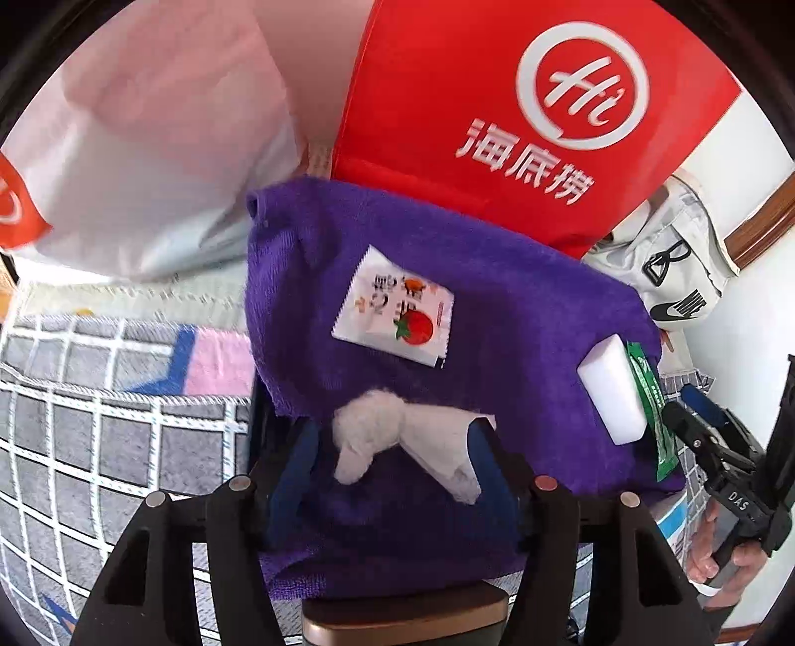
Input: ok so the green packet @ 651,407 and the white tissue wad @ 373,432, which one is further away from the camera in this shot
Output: The green packet.
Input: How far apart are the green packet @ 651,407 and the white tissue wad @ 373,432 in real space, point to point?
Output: 22.8 centimetres.
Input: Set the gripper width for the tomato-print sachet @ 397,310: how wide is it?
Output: 6.2 centimetres.
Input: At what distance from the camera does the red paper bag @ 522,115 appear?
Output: 11.7 centimetres.
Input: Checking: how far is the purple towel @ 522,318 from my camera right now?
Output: 21.1 centimetres.
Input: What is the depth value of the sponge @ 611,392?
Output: 19.2 centimetres.
